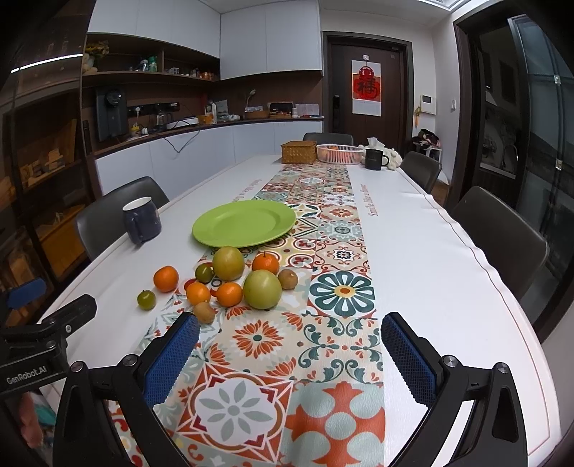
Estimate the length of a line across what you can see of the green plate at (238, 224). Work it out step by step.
Actual span ≈ 21.9 cm
Edges: (192, 230), (295, 217)
Span in the image = √((295 - 192)² + (230 - 217)²) = 104 px
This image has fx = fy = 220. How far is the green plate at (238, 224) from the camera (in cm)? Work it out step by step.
Depth = focal length × actual span / span in the image = 220 × 21.9 / 104 = 46.3 cm
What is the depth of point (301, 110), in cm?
200.4
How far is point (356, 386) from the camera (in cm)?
18.2
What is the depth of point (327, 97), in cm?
193.2
